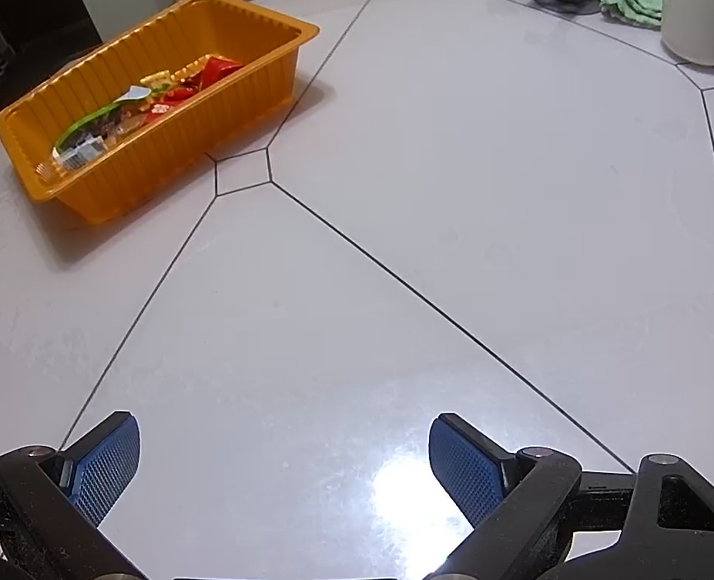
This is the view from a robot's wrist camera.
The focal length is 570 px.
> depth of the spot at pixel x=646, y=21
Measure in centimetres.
50.5
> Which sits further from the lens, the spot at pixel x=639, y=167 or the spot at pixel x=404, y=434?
spot at pixel x=639, y=167
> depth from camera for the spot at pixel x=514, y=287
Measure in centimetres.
34.9
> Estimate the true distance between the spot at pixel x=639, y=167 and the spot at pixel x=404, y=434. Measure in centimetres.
27.0
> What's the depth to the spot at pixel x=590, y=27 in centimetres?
52.6
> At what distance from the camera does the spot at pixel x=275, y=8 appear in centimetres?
65.5
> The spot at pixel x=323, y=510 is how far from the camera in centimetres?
28.2
